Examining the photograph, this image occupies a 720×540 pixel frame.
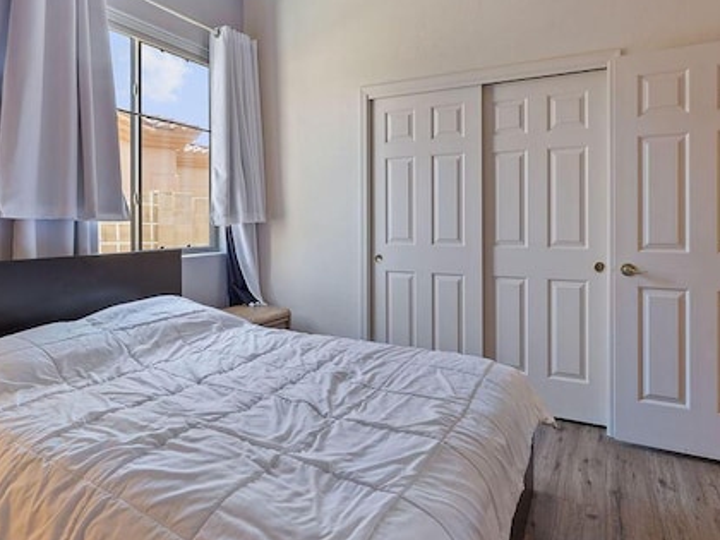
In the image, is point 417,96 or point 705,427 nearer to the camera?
point 705,427

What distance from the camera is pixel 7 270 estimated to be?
2042 mm

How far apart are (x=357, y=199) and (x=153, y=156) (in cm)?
132

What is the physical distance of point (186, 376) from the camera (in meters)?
1.77

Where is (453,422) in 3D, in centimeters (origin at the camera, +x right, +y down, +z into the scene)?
(25, 42, 136)

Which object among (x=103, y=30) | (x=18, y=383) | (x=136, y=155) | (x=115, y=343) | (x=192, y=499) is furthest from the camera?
(x=136, y=155)

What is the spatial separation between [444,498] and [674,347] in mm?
2051

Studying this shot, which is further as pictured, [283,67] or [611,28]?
[283,67]

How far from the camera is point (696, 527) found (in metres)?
1.90

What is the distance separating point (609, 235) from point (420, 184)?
1.13 metres

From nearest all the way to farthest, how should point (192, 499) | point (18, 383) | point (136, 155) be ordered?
point (192, 499) → point (18, 383) → point (136, 155)

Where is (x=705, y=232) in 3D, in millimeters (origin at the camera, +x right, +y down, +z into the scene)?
(1667, -185, 2423)

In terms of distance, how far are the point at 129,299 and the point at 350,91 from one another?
194 cm

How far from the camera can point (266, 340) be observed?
7.26 feet

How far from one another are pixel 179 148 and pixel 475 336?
2.26 meters

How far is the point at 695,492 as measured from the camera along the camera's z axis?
215 centimetres

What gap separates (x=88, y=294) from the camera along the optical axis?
2358 millimetres

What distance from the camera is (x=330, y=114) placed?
3394 millimetres

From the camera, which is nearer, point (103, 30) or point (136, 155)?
point (103, 30)

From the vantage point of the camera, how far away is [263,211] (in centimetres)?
354

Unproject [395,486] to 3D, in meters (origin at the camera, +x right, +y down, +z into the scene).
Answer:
(0.07, 0.45, 1.04)

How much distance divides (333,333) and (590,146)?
78.2 inches

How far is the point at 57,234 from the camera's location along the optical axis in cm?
237
